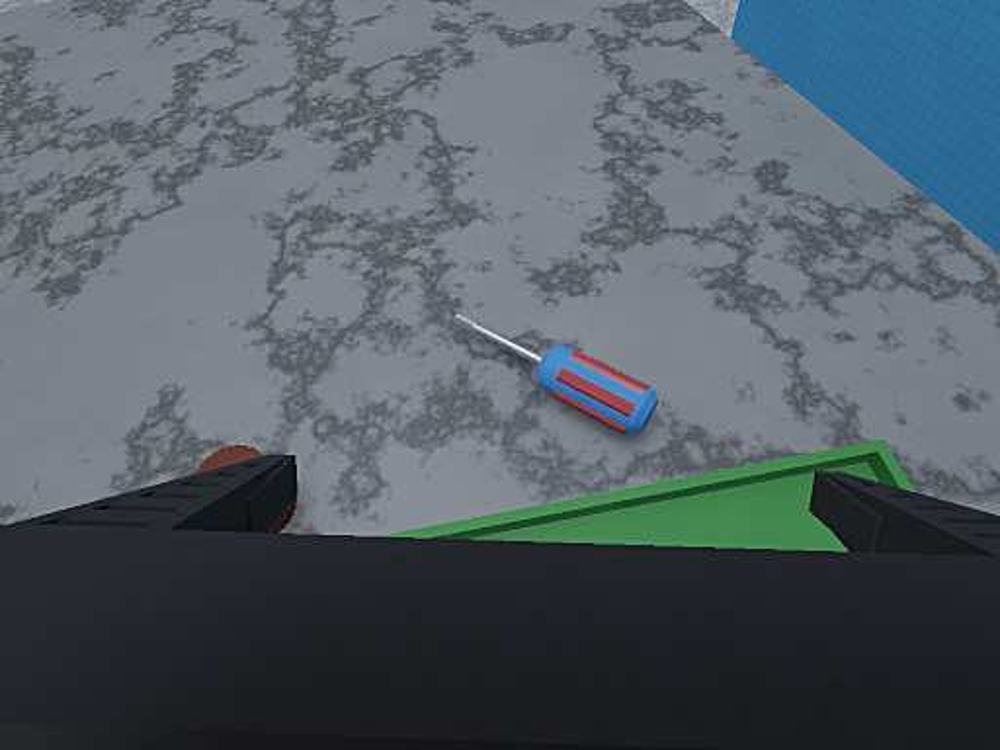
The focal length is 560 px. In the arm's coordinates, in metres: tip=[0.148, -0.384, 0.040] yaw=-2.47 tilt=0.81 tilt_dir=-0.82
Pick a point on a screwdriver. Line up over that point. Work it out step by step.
Screwdriver: at (584, 383)
Spot straight below the gripper: (552, 583)
Error right in the picture ~ 0.012 m
Error up in the picture ~ 0.067 m
Picture right, in the arm's axes = (cos(yaw), sin(yaw)) = (cos(-2.47), sin(-2.47)) = (-0.783, -0.622)
Picture up, in the arm's axes = (-sin(yaw), cos(yaw)) = (0.622, -0.783)
Move = error right * picture right + error up * picture up = 0.012 * (-0.783, -0.622) + 0.067 * (0.622, -0.783) = (0.032, -0.060) m
New position = tip + move = (0.148, -0.384) + (0.032, -0.060) = (0.180, -0.444) m
Length of the move = sqrt(0.032**2 + (-0.060)**2) = 0.068 m
Lined up already (within 0.02 m)? 0.068 >= 0.02, so no
